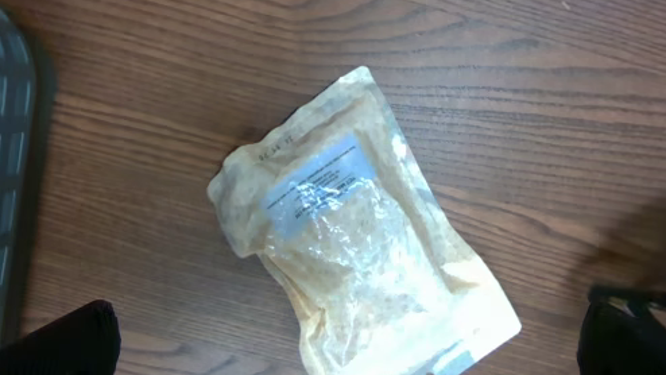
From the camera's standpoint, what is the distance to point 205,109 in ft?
1.027

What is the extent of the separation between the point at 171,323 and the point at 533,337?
27.9 cm

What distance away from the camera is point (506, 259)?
1.084ft

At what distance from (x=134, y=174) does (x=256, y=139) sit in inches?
3.67

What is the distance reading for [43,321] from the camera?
1.112 ft

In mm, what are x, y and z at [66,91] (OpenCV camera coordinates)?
(-189, -69, 311)

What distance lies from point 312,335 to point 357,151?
0.129 meters

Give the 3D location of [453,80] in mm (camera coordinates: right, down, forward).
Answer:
(87, -77, 310)

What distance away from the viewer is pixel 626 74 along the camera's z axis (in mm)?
309

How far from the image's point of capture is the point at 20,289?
13.21 inches

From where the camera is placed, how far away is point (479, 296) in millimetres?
335

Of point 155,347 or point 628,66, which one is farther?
point 155,347

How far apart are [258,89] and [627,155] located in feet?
0.907

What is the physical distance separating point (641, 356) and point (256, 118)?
0.276 meters

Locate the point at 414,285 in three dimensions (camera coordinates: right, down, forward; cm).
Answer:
(5.7, 6.8, 30.8)

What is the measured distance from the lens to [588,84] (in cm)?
31.0

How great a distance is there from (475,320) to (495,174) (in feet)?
0.373

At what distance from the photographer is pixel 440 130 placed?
31.5 centimetres

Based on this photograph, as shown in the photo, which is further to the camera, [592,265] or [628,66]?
[592,265]

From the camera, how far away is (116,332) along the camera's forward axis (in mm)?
99
